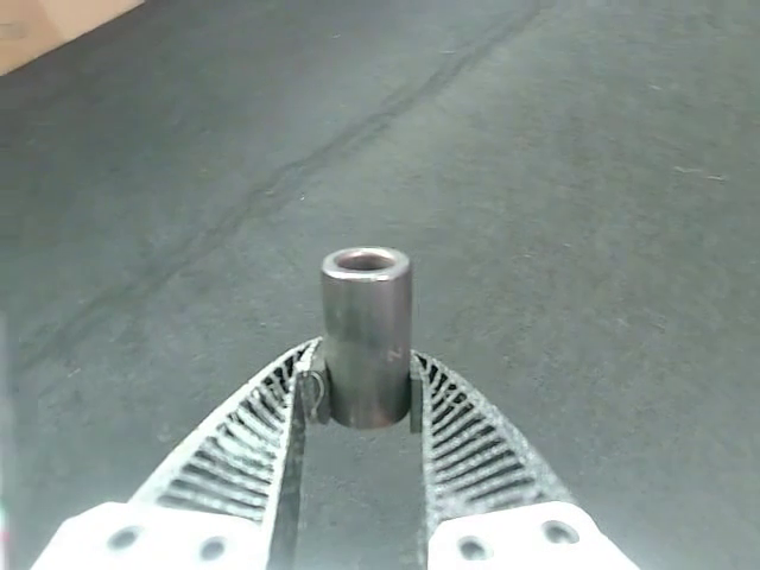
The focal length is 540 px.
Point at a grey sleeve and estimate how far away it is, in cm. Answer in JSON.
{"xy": [366, 310], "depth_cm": 11.2}
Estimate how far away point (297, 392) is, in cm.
11.4
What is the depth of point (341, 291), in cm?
11.1
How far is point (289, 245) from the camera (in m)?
0.268
